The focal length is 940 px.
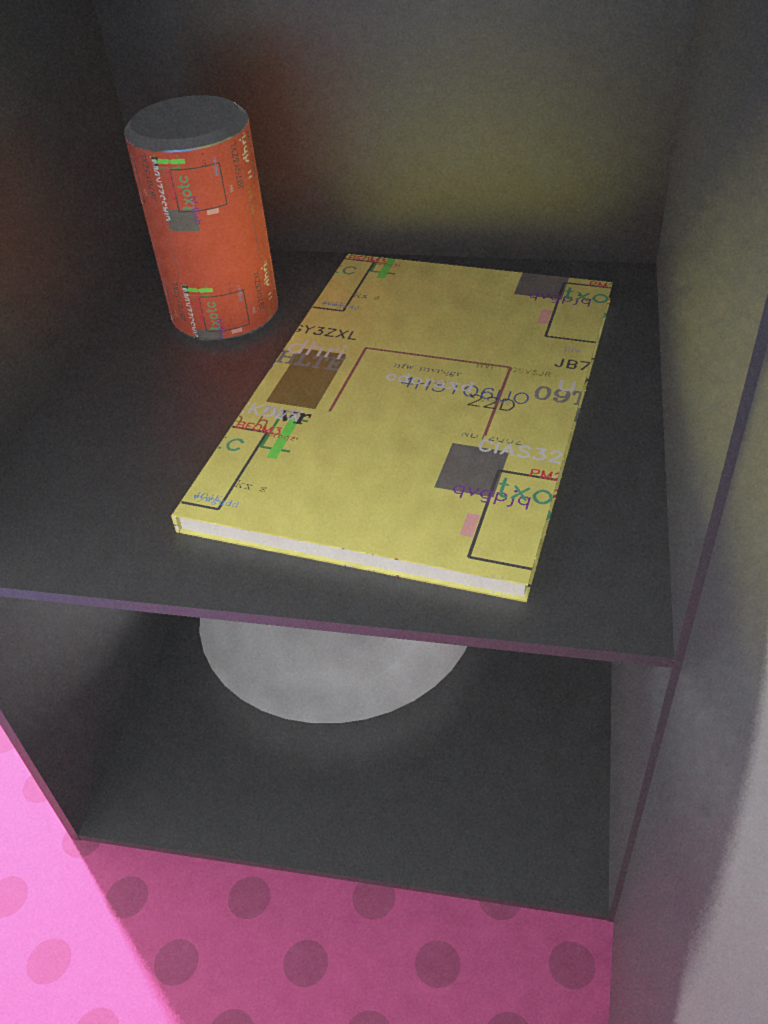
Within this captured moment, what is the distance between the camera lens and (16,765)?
0.66m

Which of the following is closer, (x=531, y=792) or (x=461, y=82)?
(x=461, y=82)

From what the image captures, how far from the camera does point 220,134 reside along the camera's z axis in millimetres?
480

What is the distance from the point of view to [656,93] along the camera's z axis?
1.713ft

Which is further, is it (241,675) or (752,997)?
(241,675)

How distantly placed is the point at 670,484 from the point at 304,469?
0.566ft

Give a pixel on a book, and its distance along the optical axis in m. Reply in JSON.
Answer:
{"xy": [411, 425], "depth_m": 0.473}

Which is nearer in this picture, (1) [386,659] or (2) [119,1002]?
(2) [119,1002]

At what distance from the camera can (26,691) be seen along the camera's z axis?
0.53 metres

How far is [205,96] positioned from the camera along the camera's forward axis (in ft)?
1.69

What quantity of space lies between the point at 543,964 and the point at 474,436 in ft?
1.02

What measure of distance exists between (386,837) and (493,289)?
34.7 centimetres

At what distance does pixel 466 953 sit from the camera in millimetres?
547

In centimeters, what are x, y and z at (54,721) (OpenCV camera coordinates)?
(-19.9, 12.7, 56.6)

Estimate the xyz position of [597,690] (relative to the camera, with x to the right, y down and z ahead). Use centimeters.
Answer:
(15.1, 12.6, 66.3)

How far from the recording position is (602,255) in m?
0.60

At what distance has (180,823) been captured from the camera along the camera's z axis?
2.001 ft

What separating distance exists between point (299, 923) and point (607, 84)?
0.52 meters
